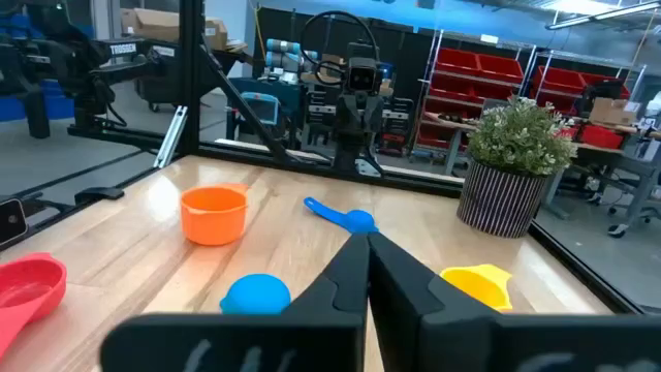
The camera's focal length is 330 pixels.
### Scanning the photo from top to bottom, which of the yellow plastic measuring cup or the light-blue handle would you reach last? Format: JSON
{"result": "the yellow plastic measuring cup"}

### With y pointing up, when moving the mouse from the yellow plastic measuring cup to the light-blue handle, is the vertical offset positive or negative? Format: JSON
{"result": "positive"}

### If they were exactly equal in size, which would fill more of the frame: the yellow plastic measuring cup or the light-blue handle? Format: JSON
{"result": "the yellow plastic measuring cup"}

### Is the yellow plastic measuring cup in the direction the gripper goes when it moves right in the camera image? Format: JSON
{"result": "yes"}

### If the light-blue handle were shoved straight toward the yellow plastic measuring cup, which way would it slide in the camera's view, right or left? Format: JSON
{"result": "right"}

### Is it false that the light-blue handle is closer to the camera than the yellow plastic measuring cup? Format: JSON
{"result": "yes"}

